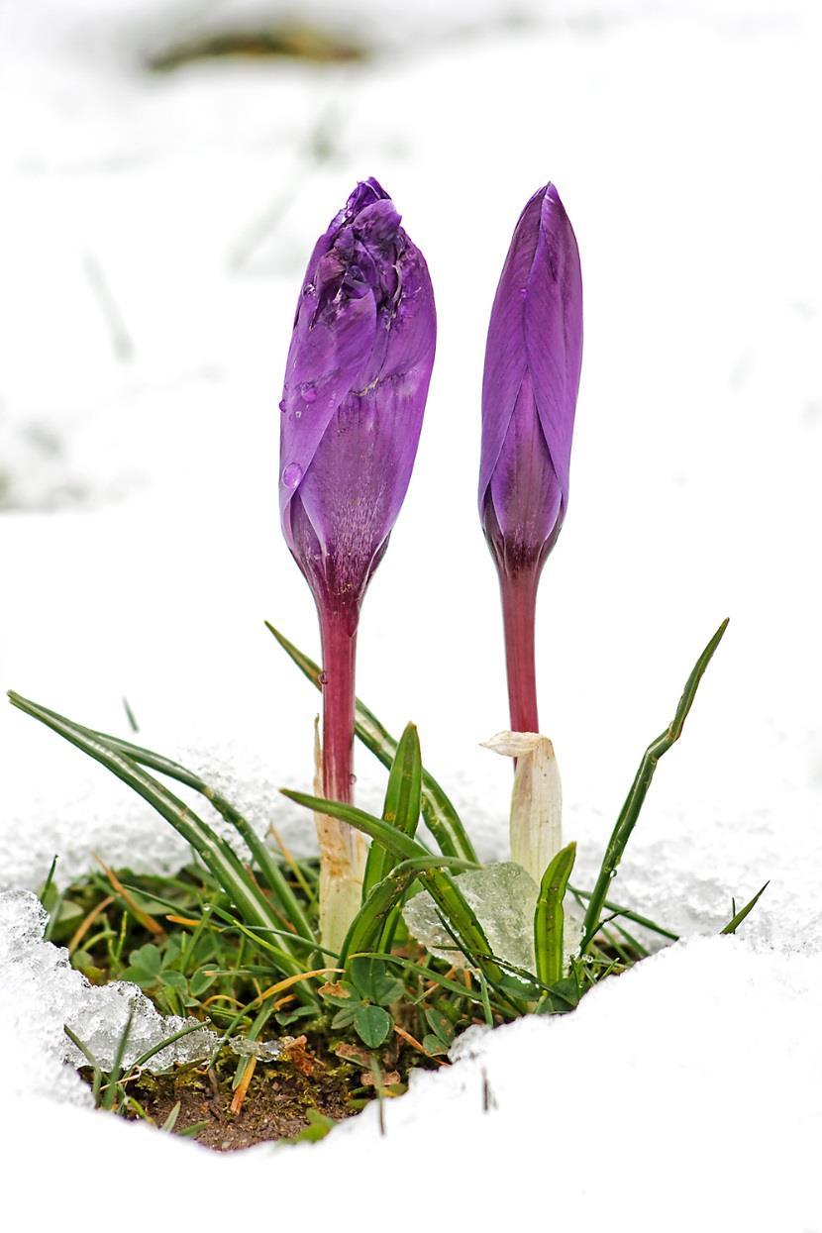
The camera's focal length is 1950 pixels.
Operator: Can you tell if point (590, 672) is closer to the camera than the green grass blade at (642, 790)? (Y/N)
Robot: N
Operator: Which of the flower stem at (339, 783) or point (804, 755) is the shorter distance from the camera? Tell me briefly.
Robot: That's the flower stem at (339, 783).
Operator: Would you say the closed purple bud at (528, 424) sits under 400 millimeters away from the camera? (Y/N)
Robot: Y
